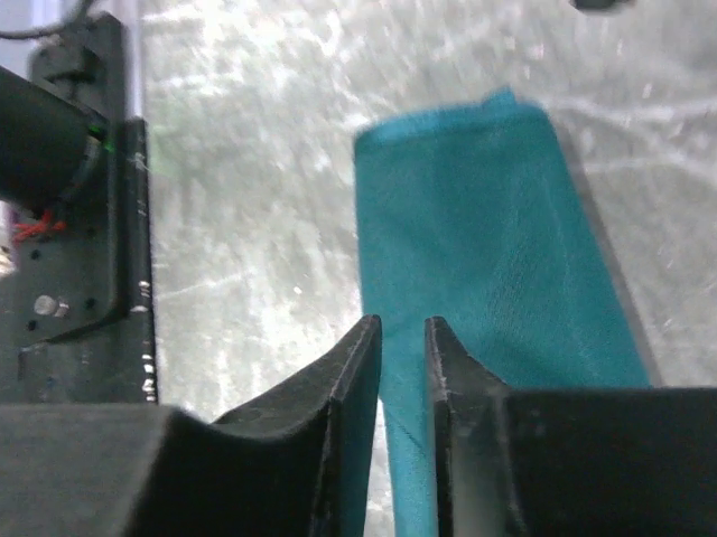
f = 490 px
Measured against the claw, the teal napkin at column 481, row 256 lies right.
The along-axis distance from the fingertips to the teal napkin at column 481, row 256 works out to 2.9 cm.
